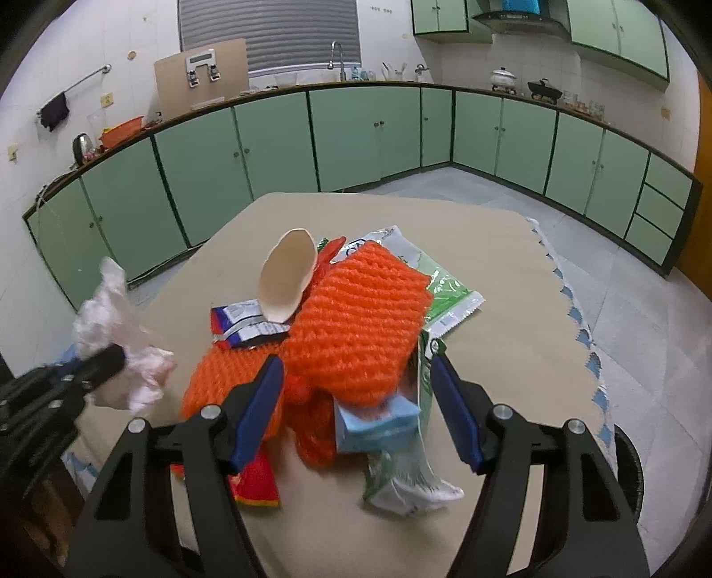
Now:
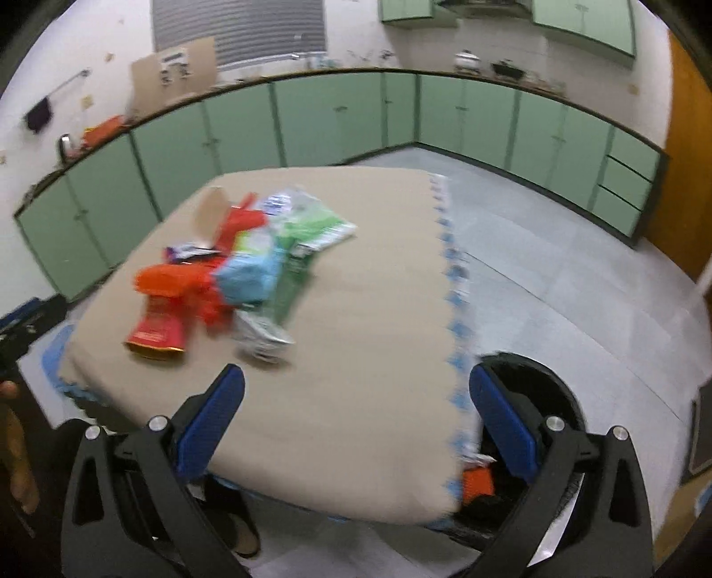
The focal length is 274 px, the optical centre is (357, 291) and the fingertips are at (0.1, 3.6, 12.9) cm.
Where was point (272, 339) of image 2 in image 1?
[428, 498]
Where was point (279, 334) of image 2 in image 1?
[436, 487]
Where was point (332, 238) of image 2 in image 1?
[459, 318]
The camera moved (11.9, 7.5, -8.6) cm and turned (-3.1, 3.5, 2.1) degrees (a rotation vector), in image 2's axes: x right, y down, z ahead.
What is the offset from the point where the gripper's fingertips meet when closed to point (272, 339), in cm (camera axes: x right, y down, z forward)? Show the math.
Same point in image 1: (428, 498)
Lens distortion: too large to triangulate
Depth ≈ 21.1 cm
Right of the camera ≈ -6.9 cm
Down from the camera ≈ 3.9 cm
From the fingertips = (right, down, depth) - fingertips = (-6.9, 3.9, 21.1) - (0.1, 3.6, 12.9) = (-7.0, 0.3, 8.2) cm
Would the fingertips close on that exact spot? no
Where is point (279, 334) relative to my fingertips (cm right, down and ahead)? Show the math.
Same point in image 1: (436, 487)
Lens distortion: too large to triangulate
Depth ≈ 22.1 cm
Right of the camera ≈ -6.6 cm
Down from the camera ≈ 3.6 cm
From the fingertips = (right, down, depth) - fingertips = (-6.6, 3.6, 22.1) - (0.1, 3.6, 12.9) = (-6.7, 0.0, 9.2) cm
Would the fingertips close on that exact spot? no
